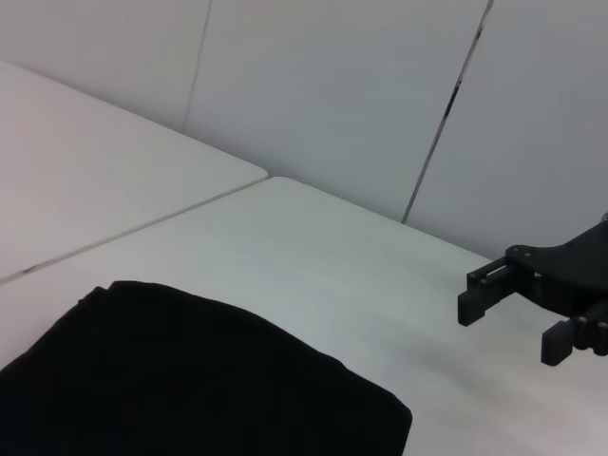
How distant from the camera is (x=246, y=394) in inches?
15.12

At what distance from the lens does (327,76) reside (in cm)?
82.1

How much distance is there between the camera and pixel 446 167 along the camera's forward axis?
799 millimetres

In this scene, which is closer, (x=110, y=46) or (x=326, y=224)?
(x=326, y=224)

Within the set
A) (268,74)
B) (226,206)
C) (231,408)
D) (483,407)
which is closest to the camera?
(231,408)

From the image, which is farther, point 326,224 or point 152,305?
point 326,224

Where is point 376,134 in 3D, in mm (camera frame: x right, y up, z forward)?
(112, 138, 819)

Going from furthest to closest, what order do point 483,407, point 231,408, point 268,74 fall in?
1. point 268,74
2. point 483,407
3. point 231,408

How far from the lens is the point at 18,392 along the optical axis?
13.11 inches

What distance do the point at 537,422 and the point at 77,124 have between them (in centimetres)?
66.4

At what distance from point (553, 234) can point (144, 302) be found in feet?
1.856

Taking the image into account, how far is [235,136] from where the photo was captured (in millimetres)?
899

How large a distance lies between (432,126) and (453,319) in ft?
1.006

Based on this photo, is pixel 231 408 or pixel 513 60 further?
pixel 513 60

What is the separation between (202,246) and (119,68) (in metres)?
0.491

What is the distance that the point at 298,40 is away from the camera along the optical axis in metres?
0.822

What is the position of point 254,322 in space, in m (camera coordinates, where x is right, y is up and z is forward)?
(-0.034, -0.072, 0.457)

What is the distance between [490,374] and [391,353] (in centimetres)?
9.2

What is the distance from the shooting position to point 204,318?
1.466 ft

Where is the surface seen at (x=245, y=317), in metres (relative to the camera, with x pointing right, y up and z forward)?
(-0.041, -0.069, 0.462)

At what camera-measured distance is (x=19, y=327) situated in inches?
15.29

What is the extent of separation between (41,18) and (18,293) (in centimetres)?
69.1

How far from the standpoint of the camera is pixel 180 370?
387 millimetres
